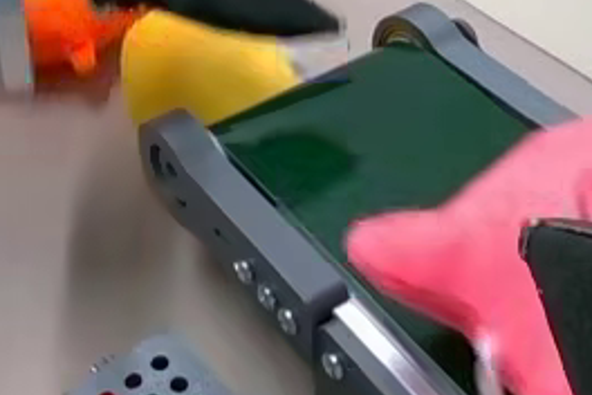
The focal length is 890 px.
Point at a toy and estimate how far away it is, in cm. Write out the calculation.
Location: (196, 68)
Edge pixels: (122, 67), (292, 67)
Size in pixels = 292 - 122 = 170 px
Physical size ~ 6.9 cm
Distance from the camera = focal length * physical size / size in pixels = 890 * 6.9 / 170 = 36.1 cm
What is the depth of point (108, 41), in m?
0.40
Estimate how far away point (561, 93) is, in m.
0.38
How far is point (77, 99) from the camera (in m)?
0.40
